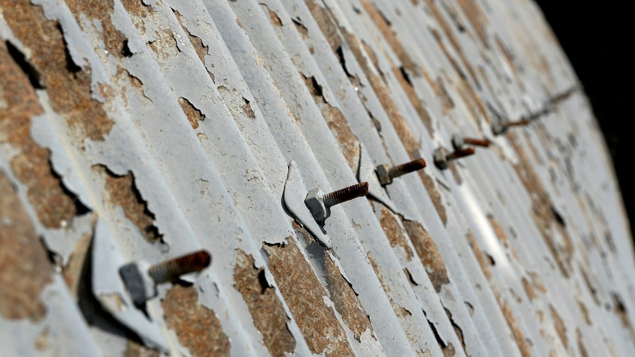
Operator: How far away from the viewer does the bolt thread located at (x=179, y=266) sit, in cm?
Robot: 28.0 centimetres
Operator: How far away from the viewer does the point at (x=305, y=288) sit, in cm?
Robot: 34.6 centimetres
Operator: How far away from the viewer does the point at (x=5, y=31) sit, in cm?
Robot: 29.3 centimetres
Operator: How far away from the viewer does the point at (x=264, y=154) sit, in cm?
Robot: 36.9 centimetres
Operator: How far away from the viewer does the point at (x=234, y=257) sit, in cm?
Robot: 32.6 centimetres
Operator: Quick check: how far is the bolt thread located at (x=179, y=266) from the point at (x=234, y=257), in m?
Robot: 0.049 metres
